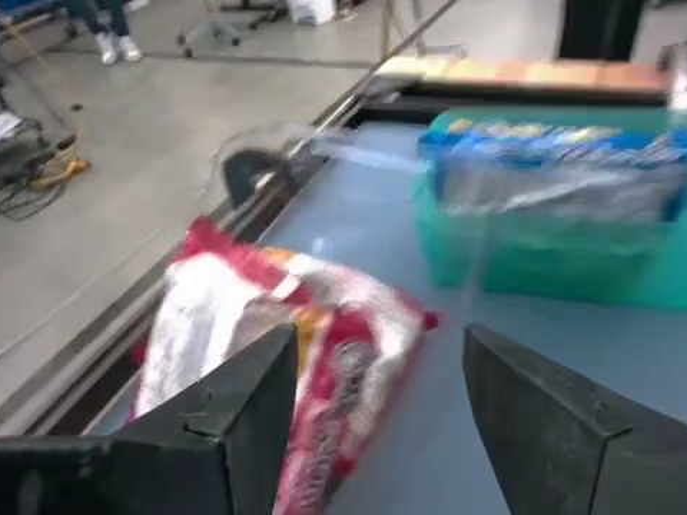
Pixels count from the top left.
<question>Quick check: how far is the teal-green bin at pixel (x=564, y=251) from the spot at (x=149, y=195) in meters? Use a full sentence.</question>
<answer>The straight-line distance between the teal-green bin at pixel (x=564, y=251) and the spot at (x=149, y=195) is 2.12 m.</answer>
<question>From this vantage point, how far off is the spot at (x=149, y=195) in meters? Use a full sentence.</question>
<answer>The picture puts the spot at (x=149, y=195) at a depth of 2.10 m.</answer>
<question>depth from camera for the maroon-and-white packet at pixel (x=344, y=361)
Answer in meters. Use a full sentence.</question>
<answer>The estimated depth of the maroon-and-white packet at pixel (x=344, y=361) from the camera is 0.18 m.</answer>
<question>What's the spatial distance between the maroon-and-white packet at pixel (x=344, y=361) and the spot at (x=45, y=248) in meters? Use a full sentence.</question>
<answer>The distance of the maroon-and-white packet at pixel (x=344, y=361) from the spot at (x=45, y=248) is about 2.13 m.</answer>
